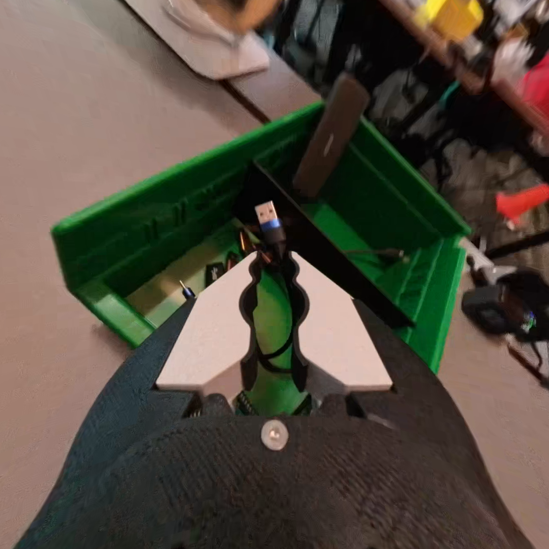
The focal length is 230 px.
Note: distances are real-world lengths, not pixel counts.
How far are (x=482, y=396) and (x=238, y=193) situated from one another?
1.401ft

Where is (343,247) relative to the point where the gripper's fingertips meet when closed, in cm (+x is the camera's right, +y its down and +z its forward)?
(9.2, -2.1, 15.6)

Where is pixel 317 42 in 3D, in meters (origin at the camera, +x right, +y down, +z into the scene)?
(0.401, -2.153, 2.134)

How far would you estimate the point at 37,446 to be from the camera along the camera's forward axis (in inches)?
5.65

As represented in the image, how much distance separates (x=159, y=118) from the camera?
0.873 ft

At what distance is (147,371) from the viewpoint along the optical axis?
66 mm

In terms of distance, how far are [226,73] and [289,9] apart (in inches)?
68.60

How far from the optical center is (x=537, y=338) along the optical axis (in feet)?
1.265

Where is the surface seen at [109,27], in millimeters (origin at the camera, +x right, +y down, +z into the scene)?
(-204, -305, 284)

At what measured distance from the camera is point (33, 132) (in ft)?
0.675

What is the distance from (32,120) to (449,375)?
1.789ft

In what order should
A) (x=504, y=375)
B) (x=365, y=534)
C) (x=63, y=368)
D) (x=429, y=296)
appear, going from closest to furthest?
1. (x=365, y=534)
2. (x=63, y=368)
3. (x=429, y=296)
4. (x=504, y=375)

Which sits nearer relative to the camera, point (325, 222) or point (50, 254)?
point (50, 254)

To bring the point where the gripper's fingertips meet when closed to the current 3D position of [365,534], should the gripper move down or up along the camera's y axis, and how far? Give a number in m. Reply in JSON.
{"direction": "down", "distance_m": 0.057}

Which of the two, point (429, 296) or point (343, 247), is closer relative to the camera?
point (429, 296)

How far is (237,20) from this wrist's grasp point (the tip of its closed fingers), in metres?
0.251

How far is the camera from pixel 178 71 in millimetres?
304

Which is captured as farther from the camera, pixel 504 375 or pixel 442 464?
pixel 504 375

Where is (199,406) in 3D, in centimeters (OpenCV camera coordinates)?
(-2.1, 3.6, 6.3)

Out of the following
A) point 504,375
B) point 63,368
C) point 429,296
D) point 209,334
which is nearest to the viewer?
point 209,334

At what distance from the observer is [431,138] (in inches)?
59.00

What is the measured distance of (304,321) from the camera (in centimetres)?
8.3

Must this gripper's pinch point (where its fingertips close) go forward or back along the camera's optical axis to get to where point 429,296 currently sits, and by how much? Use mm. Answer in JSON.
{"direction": "forward", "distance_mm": 63}

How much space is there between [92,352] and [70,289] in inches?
2.52

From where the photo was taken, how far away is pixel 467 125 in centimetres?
144.3

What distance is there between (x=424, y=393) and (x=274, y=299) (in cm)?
18.6

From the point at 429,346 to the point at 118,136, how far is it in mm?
346
